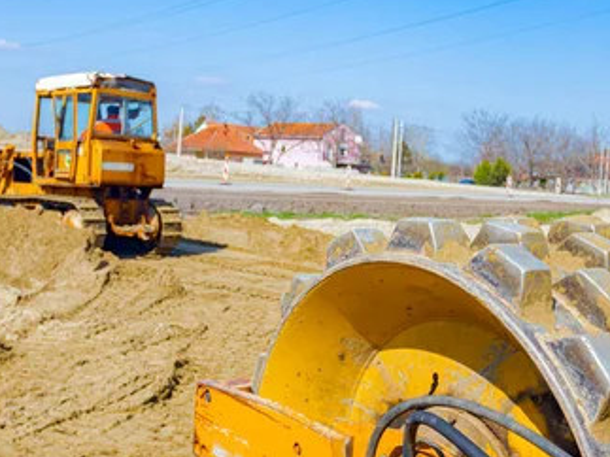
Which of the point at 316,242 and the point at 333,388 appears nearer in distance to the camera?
the point at 333,388

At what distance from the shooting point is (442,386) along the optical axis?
236cm

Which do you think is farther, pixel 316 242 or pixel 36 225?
pixel 316 242

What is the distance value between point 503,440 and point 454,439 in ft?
0.60

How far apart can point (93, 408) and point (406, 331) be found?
3952mm

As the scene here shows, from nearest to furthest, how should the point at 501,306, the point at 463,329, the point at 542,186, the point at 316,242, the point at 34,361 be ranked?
the point at 501,306 < the point at 463,329 < the point at 34,361 < the point at 316,242 < the point at 542,186

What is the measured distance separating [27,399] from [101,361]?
1039 mm

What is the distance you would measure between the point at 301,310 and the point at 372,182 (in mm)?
40436

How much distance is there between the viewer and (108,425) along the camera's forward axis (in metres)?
5.61

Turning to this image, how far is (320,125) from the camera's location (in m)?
74.9

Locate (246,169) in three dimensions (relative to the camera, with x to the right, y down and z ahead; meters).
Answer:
(-2.73, -2.80, 40.17)

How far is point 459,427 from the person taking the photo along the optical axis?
2.17 meters

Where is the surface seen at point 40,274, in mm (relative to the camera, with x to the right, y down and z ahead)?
(-3292, 572, 10904)

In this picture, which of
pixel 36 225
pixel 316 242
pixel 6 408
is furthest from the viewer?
pixel 316 242

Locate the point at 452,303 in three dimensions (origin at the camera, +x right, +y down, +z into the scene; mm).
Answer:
(399, 201, 2287)

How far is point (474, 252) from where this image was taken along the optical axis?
2066 millimetres

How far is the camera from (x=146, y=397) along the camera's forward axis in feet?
20.2

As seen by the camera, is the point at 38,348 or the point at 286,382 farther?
the point at 38,348

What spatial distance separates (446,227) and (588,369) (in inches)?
22.8

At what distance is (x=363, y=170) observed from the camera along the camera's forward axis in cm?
7065

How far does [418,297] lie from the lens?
235 centimetres

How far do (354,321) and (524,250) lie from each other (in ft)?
2.44

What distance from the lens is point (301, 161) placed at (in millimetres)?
75222
